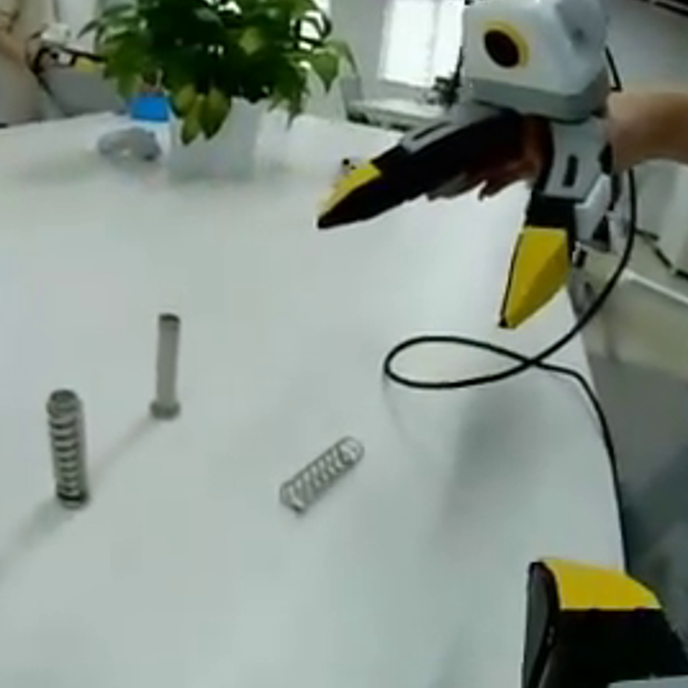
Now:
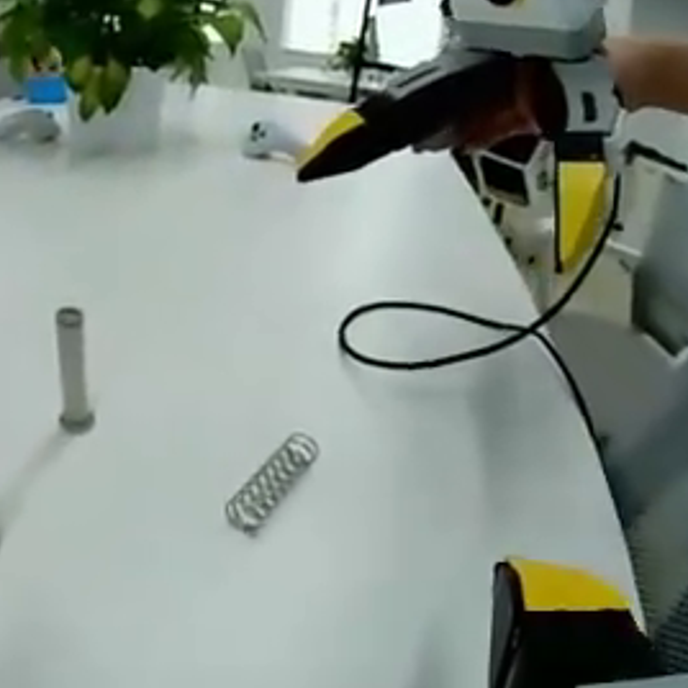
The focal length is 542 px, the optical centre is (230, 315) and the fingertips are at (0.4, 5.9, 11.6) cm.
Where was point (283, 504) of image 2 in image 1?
[329, 495]
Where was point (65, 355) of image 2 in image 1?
[162, 353]
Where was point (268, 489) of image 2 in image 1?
[318, 479]
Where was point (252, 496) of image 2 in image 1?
[304, 483]
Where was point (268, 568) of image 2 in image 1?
[313, 554]
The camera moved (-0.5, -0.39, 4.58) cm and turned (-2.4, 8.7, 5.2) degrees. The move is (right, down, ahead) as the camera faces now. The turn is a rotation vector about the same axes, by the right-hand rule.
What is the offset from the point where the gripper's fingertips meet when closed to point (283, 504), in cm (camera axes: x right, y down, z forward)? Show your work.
Match in image 1: (329, 495)
Lens distortion: small
Corrected for the turn = (329, 495) rotated by (2.4, -8.7, -5.2) degrees = (259, 461)
Shift in y = 461 - 504 = -43 px
Pixels from centre = 461 - 315 = 146 px
Depth = (focal length * move down - pixels from centre * move ahead) / shift = (542 * (-0.39) - 146 * 4.58) / (-43) = (-211.38 - 668.68) / (-43) = -880.06 / (-43) = 20.5 cm
Right of the camera ≈ 2.1 cm
Down from the camera ≈ 7.5 cm
From the fingertips = (right, down, depth) - fingertips = (2.1, 7.5, 20.5) - (0.4, 5.9, 11.6) = (1.7, 1.6, 8.9) cm
If I closed now, would that point be between the fingertips? no
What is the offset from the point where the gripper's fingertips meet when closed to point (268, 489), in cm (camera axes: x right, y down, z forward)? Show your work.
Match in image 1: (318, 479)
Lens distortion: small
Corrected for the turn = (318, 479) rotated by (2.4, -8.7, -5.2) degrees = (248, 448)
Shift in y = 448 - 489 = -41 px
Pixels from centre = 448 - 315 = 133 px
Depth = (focal length * move down - pixels from centre * move ahead) / shift = (542 * (-0.39) - 133 * 4.58) / (-41) = (-211.38 - 609.14) / (-41) = -820.52 / (-41) = 20.0 cm
Right of the camera ≈ 1.5 cm
Down from the camera ≈ 6.7 cm
From the fingertips = (right, down, depth) - fingertips = (1.5, 6.7, 20.0) - (0.4, 5.9, 11.6) = (1.1, 0.8, 8.4) cm
If I closed now, would that point be between the fingertips? no
